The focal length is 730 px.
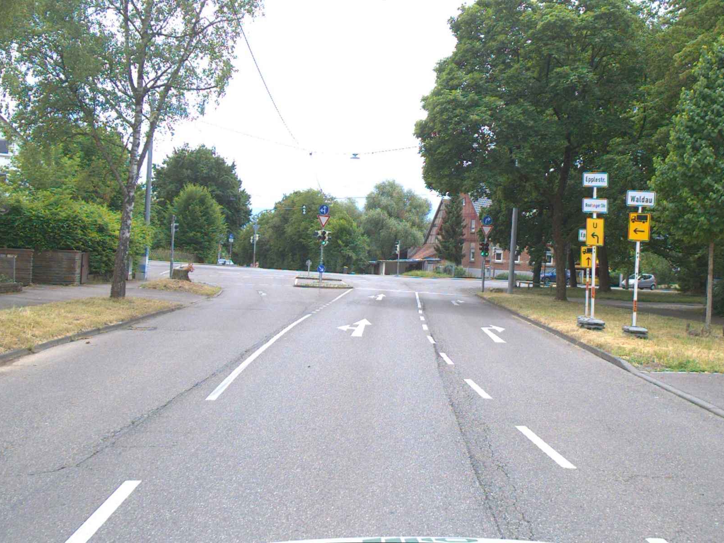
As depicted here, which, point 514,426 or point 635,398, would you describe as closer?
point 514,426

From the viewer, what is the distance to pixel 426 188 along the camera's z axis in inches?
1407

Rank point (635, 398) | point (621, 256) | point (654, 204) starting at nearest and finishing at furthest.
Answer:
point (635, 398)
point (654, 204)
point (621, 256)

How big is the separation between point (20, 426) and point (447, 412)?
167 inches

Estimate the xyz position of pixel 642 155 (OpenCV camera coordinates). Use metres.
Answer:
(12.36, -4.86, 31.86)

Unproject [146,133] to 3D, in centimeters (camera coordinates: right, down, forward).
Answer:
(-600, -366, 2051)

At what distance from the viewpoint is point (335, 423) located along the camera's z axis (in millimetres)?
7079

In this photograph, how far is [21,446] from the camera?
6.13 m

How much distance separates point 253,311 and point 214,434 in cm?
1545

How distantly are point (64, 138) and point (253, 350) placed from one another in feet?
34.3

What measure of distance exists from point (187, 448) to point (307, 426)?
4.08ft

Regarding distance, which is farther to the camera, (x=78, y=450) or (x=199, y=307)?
(x=199, y=307)

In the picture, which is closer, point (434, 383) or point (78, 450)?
point (78, 450)

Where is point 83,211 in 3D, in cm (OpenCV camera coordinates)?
(-1076, -220, 2851)

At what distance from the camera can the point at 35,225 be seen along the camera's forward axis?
87.2ft

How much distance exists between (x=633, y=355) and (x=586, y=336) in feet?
9.69

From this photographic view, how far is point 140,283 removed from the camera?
31806mm

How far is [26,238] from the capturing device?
26.5 m

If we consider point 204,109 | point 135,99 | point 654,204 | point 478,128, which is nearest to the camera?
point 654,204

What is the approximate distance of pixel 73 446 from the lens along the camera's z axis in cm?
609

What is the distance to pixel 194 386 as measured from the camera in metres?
9.14

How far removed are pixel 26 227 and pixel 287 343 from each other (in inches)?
654

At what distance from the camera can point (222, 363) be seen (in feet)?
36.6
